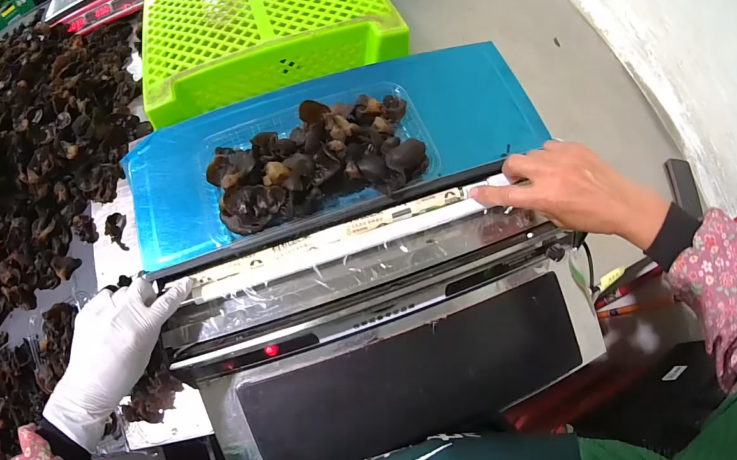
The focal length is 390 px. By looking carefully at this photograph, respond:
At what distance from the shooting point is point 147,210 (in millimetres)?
384

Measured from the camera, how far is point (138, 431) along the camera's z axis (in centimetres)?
43.5

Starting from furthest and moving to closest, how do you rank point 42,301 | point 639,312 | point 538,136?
point 639,312
point 42,301
point 538,136

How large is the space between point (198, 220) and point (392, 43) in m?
0.340

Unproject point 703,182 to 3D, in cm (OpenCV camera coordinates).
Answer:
(73.8, -10.9, 62.3)

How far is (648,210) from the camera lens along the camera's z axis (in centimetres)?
28.9

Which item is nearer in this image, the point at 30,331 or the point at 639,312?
the point at 30,331

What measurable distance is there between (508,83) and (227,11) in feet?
1.355

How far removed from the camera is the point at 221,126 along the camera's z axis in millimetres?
414

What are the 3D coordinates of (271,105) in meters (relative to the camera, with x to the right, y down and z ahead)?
(-0.111, -0.143, 0.426)

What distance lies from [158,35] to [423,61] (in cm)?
39.1

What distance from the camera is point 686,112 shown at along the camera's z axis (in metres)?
0.608

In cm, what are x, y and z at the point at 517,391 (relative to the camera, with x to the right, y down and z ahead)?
(17.9, 19.3, 41.7)

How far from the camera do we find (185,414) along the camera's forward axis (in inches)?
18.03

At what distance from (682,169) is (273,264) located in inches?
32.55

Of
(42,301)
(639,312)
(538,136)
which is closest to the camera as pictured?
(538,136)

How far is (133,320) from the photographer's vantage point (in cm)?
28.4

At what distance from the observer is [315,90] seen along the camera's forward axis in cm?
44.4

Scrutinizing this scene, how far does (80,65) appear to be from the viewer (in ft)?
1.937

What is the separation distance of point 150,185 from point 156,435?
13.69 inches

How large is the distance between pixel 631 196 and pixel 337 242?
28.7 cm

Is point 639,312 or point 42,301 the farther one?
point 639,312
